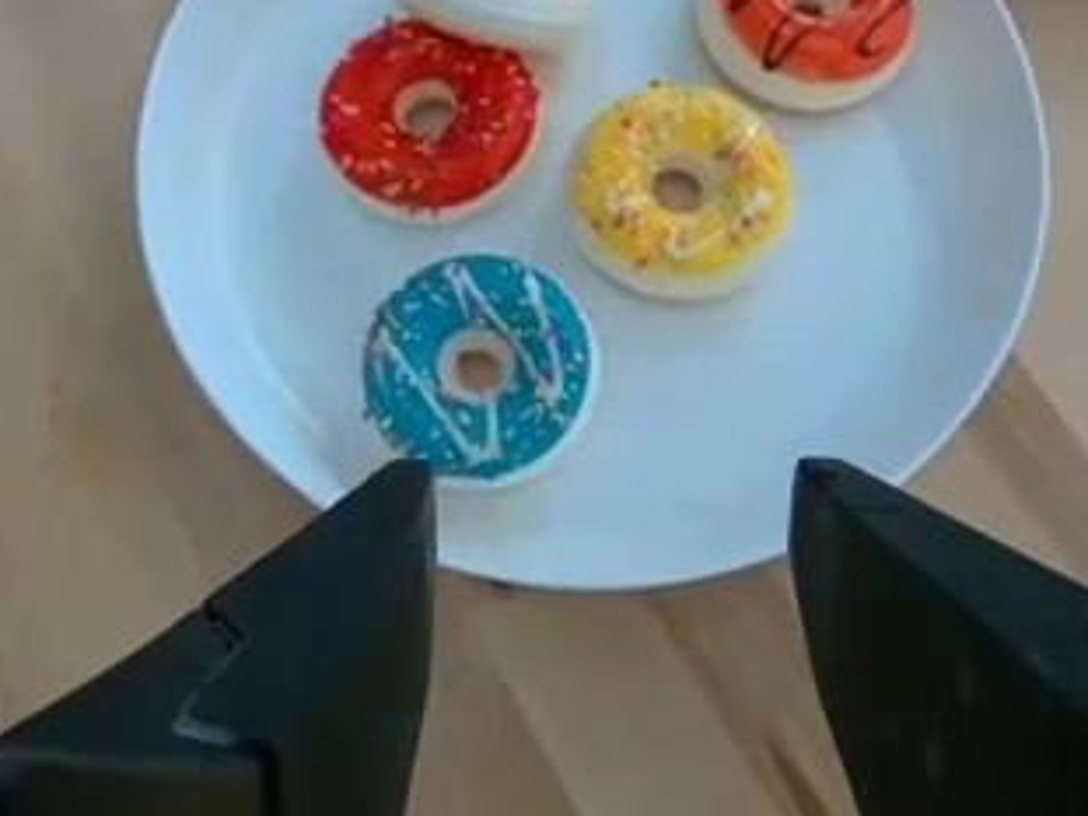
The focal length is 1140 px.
the red donut near (432, 173) width estimate (millimetres): 46
true width of the teal donut near (477, 302) (millimetres): 47
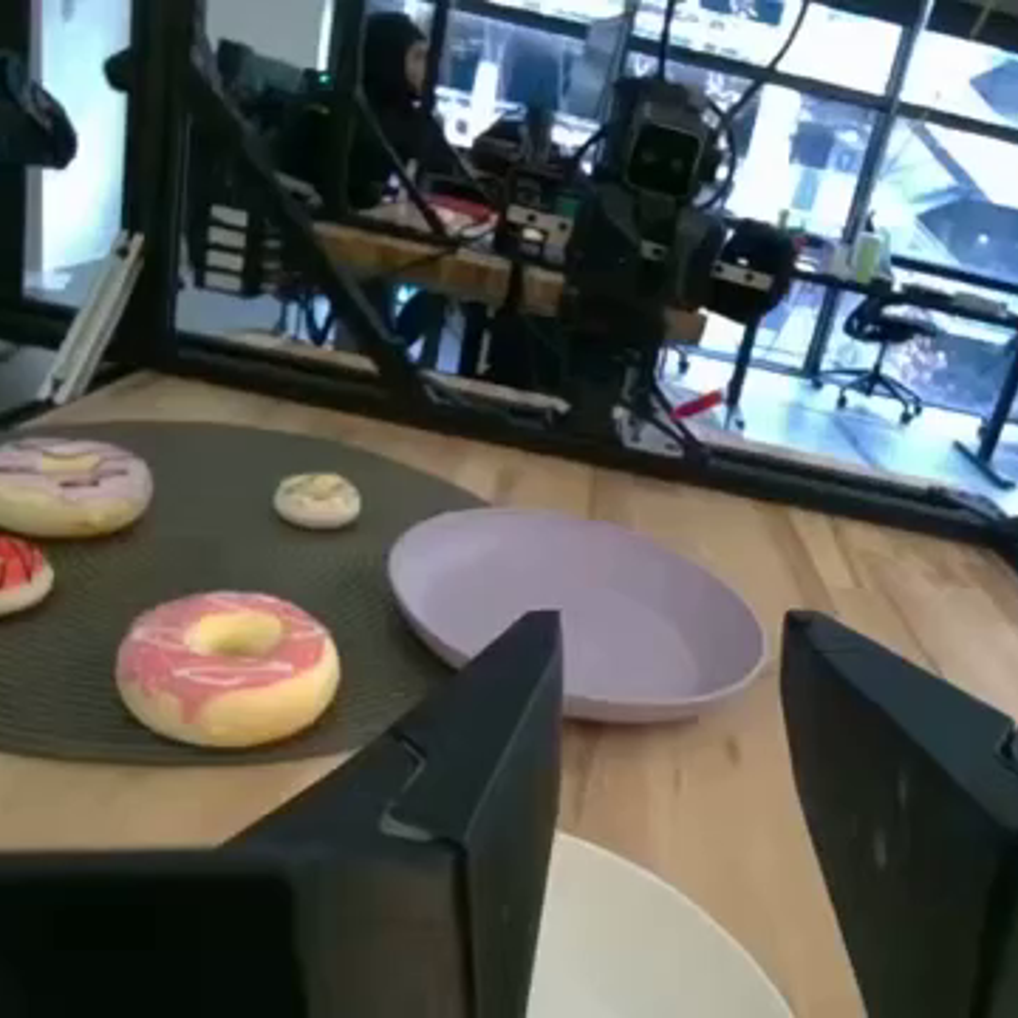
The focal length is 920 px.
the pink-iced donut near (227, 654) width estimate (millimetres): 77
